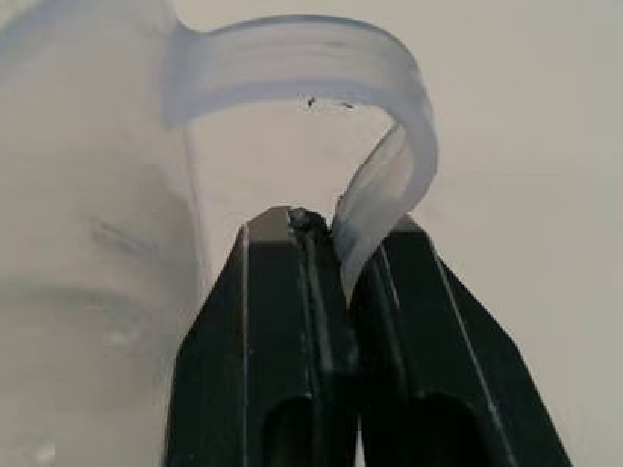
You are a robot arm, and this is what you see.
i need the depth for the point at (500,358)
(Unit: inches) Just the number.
2.5
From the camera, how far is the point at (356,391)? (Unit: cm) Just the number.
6.2
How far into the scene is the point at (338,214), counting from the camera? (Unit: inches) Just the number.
3.0
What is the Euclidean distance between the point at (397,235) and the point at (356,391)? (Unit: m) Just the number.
0.019
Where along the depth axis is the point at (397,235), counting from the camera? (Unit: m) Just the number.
0.070
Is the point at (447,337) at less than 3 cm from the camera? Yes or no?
No.
